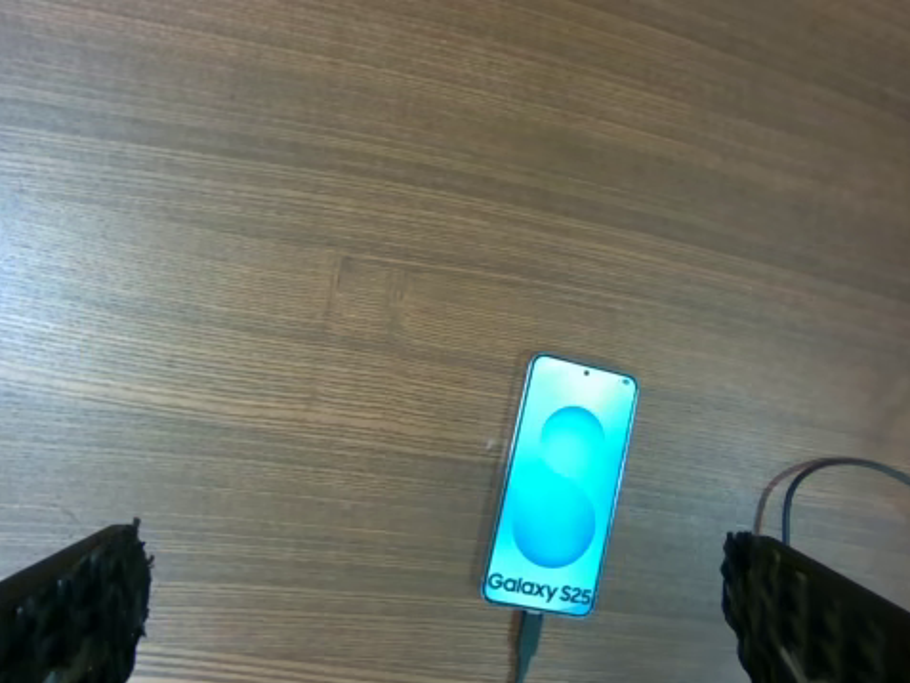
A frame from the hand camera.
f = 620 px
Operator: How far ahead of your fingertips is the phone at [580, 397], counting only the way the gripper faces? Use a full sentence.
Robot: Ignoring sideways offset, the phone at [580, 397] is ahead of the fingertips along the approach axis by 24.7cm.
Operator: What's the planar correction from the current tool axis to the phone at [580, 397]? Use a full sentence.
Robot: It's 8.0cm to the right and 11.8cm down in the gripper's frame.
